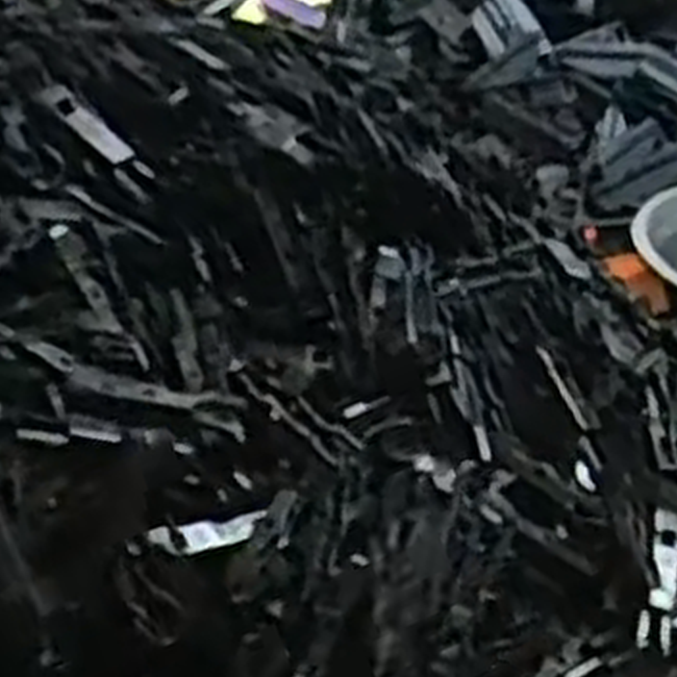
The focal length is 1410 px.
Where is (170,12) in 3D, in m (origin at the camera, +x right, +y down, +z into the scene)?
(-0.064, -0.125, 0.568)

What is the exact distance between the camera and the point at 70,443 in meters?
0.443

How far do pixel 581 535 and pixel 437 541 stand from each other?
0.055 m

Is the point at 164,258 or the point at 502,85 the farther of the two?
the point at 502,85

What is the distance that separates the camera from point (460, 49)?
3.489 feet

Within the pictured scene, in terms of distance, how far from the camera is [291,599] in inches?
18.74

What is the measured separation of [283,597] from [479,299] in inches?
5.52

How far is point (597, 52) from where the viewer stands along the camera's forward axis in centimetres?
101.4

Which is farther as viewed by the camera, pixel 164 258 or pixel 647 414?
pixel 647 414

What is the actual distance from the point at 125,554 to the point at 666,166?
598 millimetres

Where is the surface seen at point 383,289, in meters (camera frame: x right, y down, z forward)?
(0.017, -0.018, 0.527)

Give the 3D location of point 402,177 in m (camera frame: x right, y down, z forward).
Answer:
(0.026, -0.062, 0.556)

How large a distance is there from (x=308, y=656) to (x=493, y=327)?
0.476ft

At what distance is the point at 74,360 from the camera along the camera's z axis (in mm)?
454

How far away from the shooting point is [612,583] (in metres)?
0.474

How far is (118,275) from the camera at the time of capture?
19.33 inches

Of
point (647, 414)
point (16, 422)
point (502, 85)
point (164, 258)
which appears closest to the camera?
point (16, 422)

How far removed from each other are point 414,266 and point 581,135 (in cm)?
50.4

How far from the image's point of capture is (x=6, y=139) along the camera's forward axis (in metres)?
0.499

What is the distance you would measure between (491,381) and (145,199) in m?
0.142

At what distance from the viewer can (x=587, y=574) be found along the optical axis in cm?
48.8

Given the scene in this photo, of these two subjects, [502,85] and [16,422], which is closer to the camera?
[16,422]

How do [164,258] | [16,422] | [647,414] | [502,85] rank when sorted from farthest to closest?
[502,85] → [647,414] → [164,258] → [16,422]
